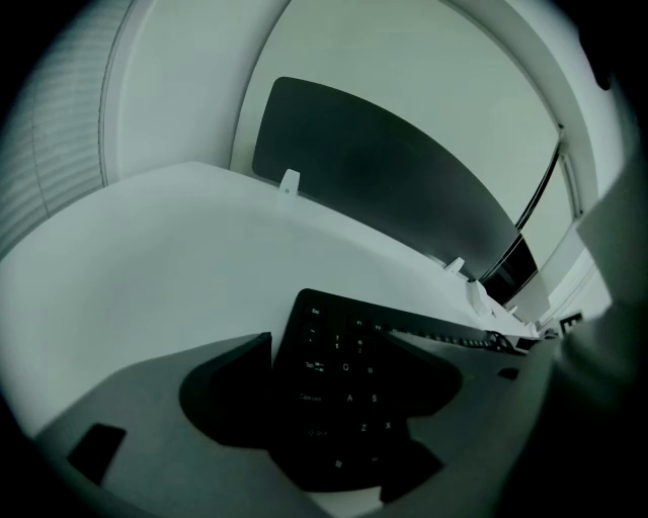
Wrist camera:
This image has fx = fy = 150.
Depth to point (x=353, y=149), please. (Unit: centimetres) 28.1 centimetres.
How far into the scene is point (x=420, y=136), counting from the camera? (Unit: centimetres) 24.6 centimetres.
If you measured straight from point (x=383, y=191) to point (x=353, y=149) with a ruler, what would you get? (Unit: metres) 0.114 metres.
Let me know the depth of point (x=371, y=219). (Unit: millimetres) 359 millimetres.
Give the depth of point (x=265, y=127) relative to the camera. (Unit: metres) 0.266 metres.
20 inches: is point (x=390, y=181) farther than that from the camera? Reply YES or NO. NO.
